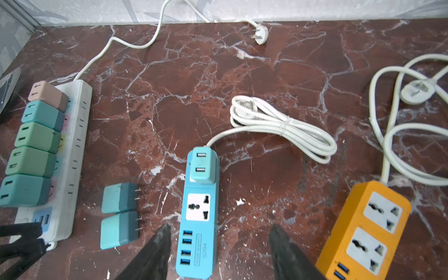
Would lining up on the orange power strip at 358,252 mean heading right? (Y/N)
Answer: Y
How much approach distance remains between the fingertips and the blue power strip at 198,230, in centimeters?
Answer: About 8.0 cm, forward only.
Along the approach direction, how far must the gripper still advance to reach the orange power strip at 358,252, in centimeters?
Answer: 5.1 cm from the fingertips.
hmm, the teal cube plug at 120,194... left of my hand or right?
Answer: The answer is left.
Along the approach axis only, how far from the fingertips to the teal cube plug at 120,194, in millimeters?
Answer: 128 mm along the approach axis.
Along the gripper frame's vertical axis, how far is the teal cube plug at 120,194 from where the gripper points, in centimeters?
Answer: The up/down offset of the teal cube plug at 120,194 from the tool axis, in the end effector's frame, is 9.6 cm down.
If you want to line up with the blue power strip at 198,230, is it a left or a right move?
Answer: The blue power strip at 198,230? left.
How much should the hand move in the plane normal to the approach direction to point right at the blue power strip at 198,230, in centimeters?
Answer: It's 2.9 cm to the left and 11.2 cm down in the gripper's frame.
